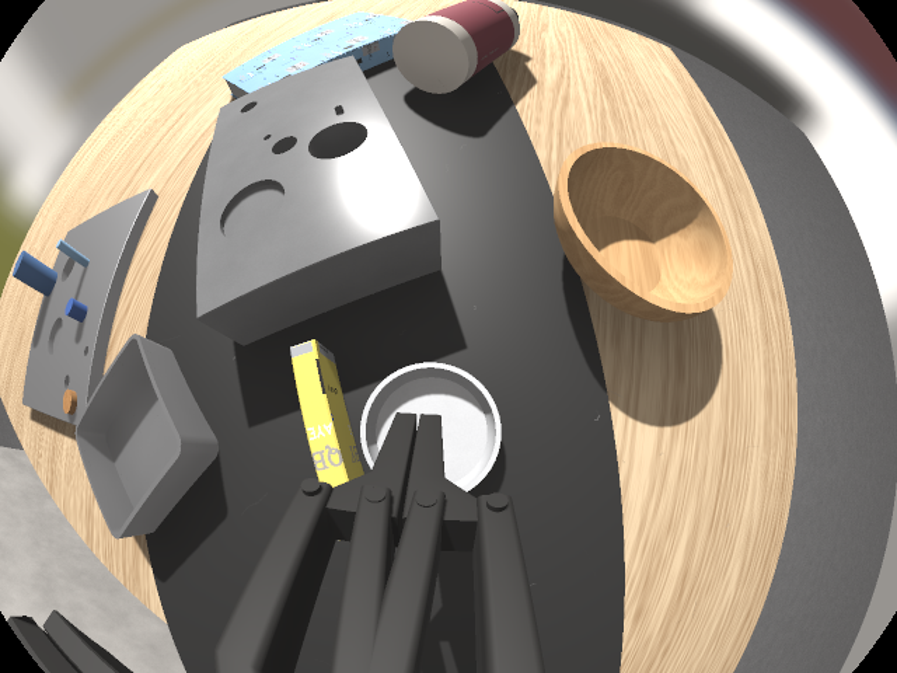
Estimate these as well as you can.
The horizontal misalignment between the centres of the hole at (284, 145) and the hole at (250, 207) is 0.046 meters.
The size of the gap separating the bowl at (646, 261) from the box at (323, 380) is 0.114 meters.
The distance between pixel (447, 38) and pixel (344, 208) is 0.165 meters.
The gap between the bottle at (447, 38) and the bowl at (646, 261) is 0.117 meters.
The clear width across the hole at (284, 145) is 0.016 meters.
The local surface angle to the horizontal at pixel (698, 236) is 71 deg.
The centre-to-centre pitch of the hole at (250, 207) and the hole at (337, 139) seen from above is 0.057 meters.
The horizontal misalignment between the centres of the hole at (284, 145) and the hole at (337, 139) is 0.033 meters.
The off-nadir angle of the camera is 18 deg.
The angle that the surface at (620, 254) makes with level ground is 0 deg.
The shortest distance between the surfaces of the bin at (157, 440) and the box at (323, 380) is 0.065 meters.
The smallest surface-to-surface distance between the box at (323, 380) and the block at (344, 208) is 0.022 meters.
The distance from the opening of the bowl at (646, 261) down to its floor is 0.038 meters.
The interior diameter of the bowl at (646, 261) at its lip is 0.095 meters.
